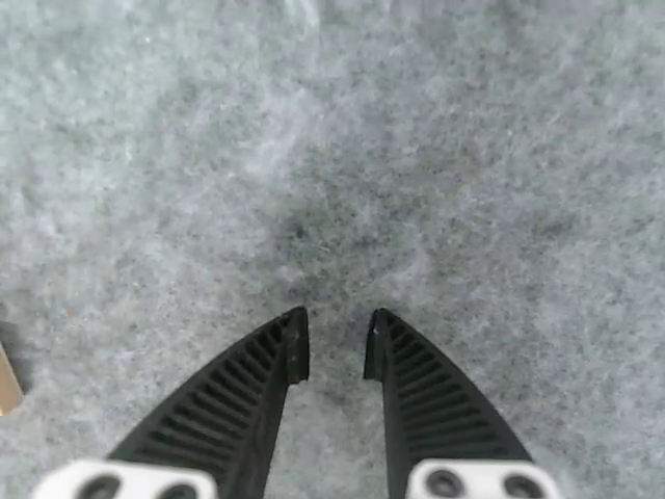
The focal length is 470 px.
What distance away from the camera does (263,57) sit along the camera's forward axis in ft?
0.400

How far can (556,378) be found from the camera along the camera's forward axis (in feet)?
0.431

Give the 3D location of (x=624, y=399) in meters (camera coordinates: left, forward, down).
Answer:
(-0.083, 0.132, 0.043)

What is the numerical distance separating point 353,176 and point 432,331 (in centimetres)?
4.8

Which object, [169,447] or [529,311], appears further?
[529,311]

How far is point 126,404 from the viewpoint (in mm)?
136

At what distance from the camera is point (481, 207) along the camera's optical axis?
0.125 meters

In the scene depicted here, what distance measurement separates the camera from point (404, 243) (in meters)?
0.127

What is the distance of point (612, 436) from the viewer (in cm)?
13.3

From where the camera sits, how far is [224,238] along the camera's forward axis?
12.8 centimetres

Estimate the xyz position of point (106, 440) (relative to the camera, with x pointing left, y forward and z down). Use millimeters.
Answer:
(64, 138, 57)

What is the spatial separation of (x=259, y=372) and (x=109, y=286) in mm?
57

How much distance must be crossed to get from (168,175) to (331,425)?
8.3cm

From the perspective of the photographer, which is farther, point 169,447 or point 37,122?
point 37,122

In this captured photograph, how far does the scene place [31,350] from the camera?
13.5 centimetres

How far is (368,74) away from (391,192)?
0.102 feet

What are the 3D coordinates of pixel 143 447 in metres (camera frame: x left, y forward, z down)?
(0.031, 0.079, 0.034)

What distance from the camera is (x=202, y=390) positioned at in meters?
0.093

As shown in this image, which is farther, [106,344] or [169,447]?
[106,344]

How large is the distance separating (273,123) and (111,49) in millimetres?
46

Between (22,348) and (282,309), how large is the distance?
0.075m
